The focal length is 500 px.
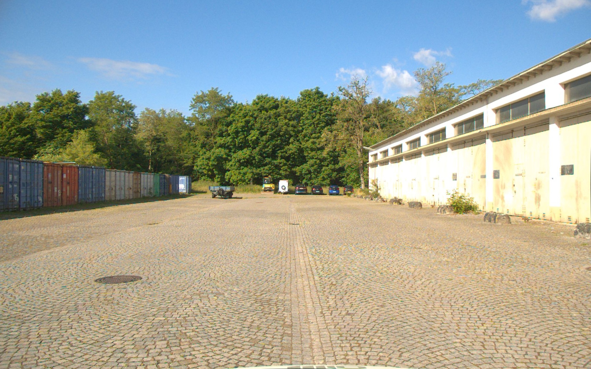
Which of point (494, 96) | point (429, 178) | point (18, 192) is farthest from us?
point (429, 178)

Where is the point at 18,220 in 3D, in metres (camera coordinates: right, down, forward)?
(-12.10, 1.59, 21.36)

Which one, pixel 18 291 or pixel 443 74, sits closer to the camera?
pixel 18 291

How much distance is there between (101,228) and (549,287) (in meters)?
16.0

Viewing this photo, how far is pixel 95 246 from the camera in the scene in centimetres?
1321

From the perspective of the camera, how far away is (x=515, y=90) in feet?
70.2

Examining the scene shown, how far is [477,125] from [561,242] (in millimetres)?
14838

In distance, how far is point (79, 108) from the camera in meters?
69.7

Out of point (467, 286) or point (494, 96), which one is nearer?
point (467, 286)

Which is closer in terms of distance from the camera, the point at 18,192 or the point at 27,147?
the point at 18,192

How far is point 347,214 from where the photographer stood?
26.0m

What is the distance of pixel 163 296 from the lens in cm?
686

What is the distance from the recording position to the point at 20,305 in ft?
21.0

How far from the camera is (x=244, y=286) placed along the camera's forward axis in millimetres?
7731

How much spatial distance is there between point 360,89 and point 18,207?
148 feet

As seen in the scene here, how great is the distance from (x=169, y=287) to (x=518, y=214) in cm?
1815

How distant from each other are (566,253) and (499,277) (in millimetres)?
3206

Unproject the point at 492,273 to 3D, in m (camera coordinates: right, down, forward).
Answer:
(3.22, 1.47, 8.31)

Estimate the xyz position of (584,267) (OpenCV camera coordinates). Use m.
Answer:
(4.88, 1.40, 8.53)

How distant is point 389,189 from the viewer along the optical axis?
158 feet

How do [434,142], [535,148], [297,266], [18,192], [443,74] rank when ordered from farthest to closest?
[443,74] > [434,142] > [18,192] > [535,148] > [297,266]

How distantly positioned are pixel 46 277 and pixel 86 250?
4081mm

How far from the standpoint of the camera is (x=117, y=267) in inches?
372
